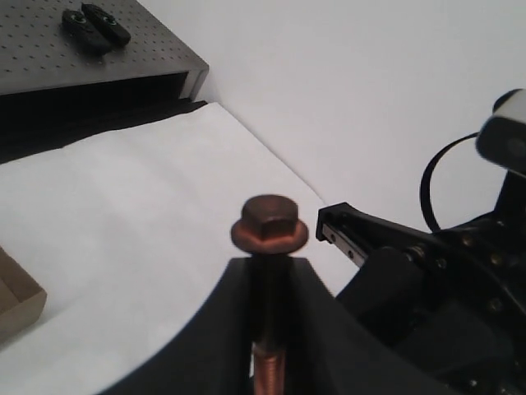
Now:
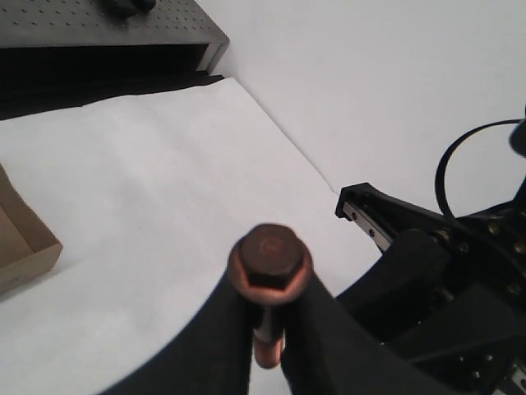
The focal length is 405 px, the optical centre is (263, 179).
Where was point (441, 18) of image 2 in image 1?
[412, 25]
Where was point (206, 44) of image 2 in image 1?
[186, 72]
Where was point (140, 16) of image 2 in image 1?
[116, 51]
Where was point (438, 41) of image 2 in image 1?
[411, 48]
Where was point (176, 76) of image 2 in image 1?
[157, 107]
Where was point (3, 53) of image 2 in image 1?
out of view
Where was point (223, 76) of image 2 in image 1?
[206, 102]
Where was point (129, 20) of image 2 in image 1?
[105, 57]
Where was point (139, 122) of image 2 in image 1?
[122, 156]
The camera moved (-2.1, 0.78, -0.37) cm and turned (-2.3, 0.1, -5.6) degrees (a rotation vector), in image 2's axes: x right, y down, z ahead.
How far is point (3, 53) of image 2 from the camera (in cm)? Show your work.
In image 1: out of view, so can't triangulate
Depth: about 49.4 cm
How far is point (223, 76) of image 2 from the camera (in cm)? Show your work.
In image 1: (206, 102)
Lens distortion: small
Without the rotation = (206, 102) rotated by (2.3, -0.1, 5.6) degrees = (213, 80)
Parallax in x = 213 - 223 = -10 px
Pixels from centre = 213 - 263 = -50 px
Depth = (focal length * move right - pixels from centre * move ahead) / parallax = (405 * (-2.1) - (-50) * (-0.37)) / (-10) = (-850.5 - 18.5) / (-10) = -869 / (-10) = 86.9 cm
